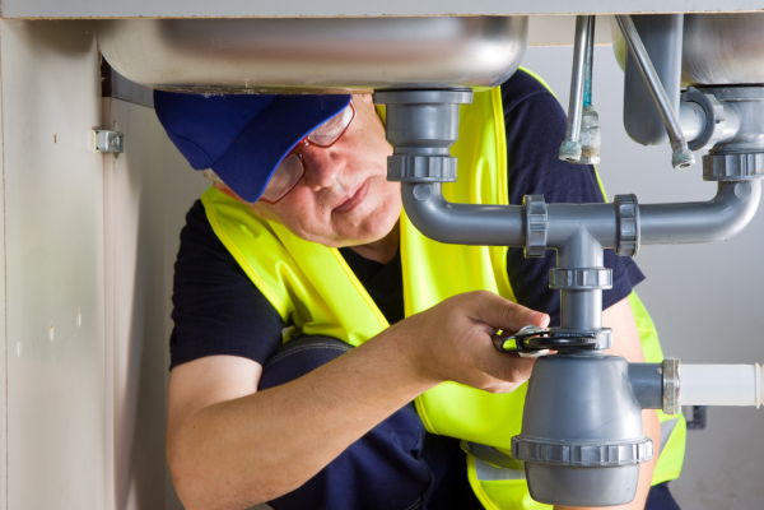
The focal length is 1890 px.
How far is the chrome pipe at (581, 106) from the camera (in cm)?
165.3
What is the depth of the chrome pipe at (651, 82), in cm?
162.3
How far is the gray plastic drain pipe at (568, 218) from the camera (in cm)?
168.9
